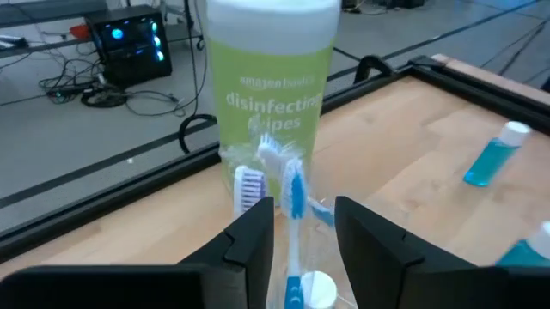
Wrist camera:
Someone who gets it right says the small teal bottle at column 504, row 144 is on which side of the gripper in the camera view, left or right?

right

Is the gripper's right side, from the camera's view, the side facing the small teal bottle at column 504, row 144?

yes

